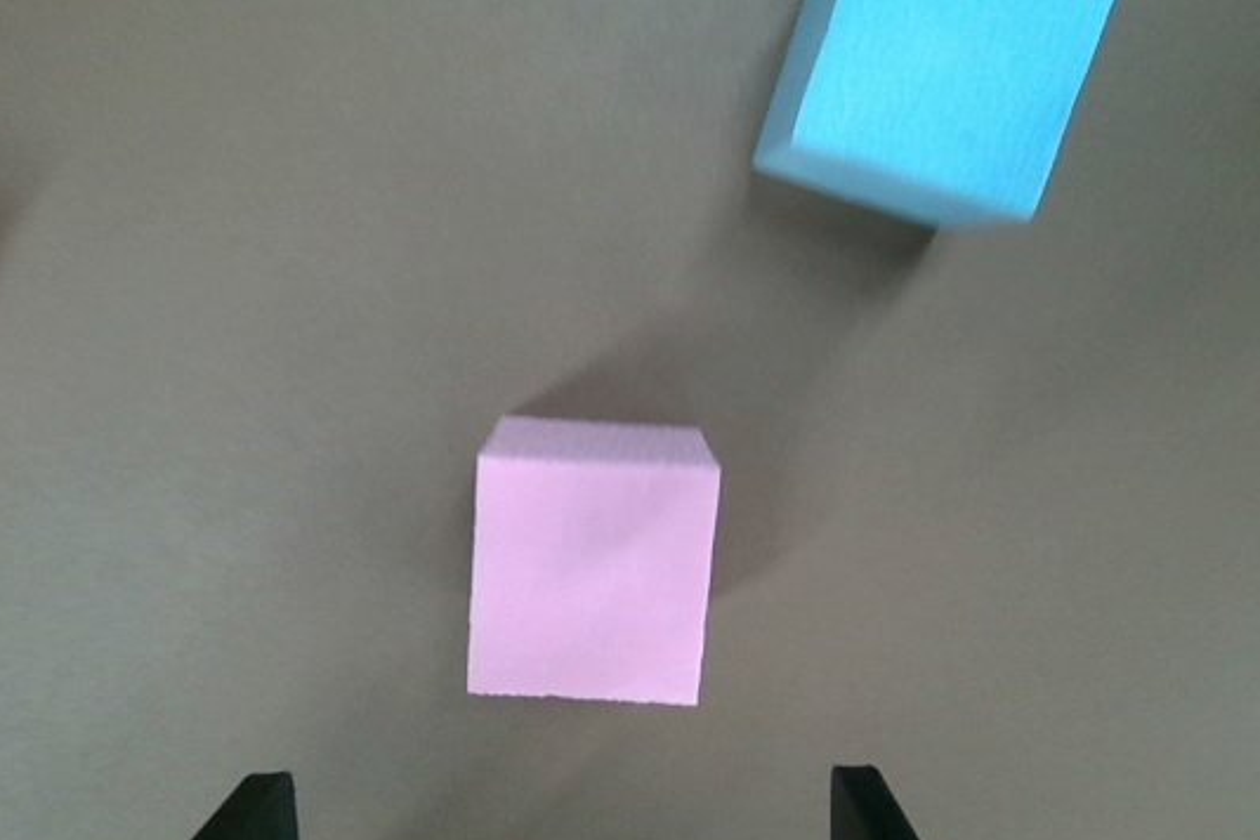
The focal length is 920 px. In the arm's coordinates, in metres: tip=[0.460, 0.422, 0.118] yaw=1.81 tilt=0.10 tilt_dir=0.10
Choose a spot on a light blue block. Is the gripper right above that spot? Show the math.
Light blue block: at (956, 8)
Where the gripper would land: (581, 642)
Error right in the image ≈ 0.085 m
Error up in the image ≈ 0.146 m
Image right, in the arm's axes = (cos(yaw), sin(yaw)) = (cos(1.81), sin(1.81)) = (-0.237, 0.972)
Image up, in the arm's axes = (-sin(yaw), cos(yaw)) = (-0.972, -0.237)
Move = error right × image right + error up × image up = 0.085 × (-0.237, 0.972) + 0.146 × (-0.972, -0.237) = (-0.162, 0.048) m
New position = tip + move = (0.460, 0.422) + (-0.162, 0.048) = (0.298, 0.470) m
Distance to move = √((-0.162)² + 0.048²) = 0.169 m
Lined up (within 0.02 m)? 0.169 ≥ 0.02, so no
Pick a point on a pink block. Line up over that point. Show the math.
Pink block: at (595, 510)
Where the gripper would land: (581, 642)
Error right in the image ≈ 0.004 m
Error up in the image ≈ 0.034 m
Image right, in the arm's axes = (cos(yaw), sin(yaw)) = (cos(1.81), sin(1.81)) = (-0.237, 0.972)
Image up, in the arm's axes = (-sin(yaw), cos(yaw)) = (-0.972, -0.237)
Move = error right × image right + error up × image up = 0.004 × (-0.237, 0.972) + 0.034 × (-0.972, -0.237) = (-0.034, -0.004) m
New position = tip + move = (0.460, 0.422) + (-0.034, -0.004) = (0.426, 0.418) m
Distance to move = √((-0.034)² + (-0.004)²) = 0.034 m
Already lined up (within 0.02 m)? 0.034 ≥ 0.02, so no
